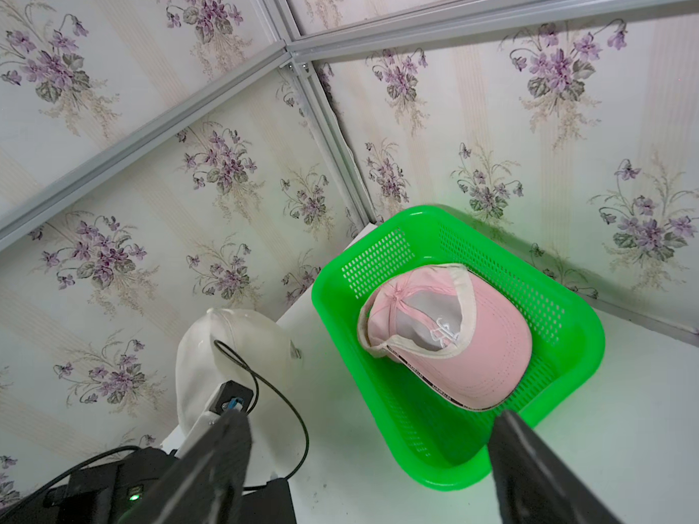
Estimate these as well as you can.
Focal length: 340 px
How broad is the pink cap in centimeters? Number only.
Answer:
17.1
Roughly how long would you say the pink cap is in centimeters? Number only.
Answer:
24.5
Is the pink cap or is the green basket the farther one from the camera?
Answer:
green basket
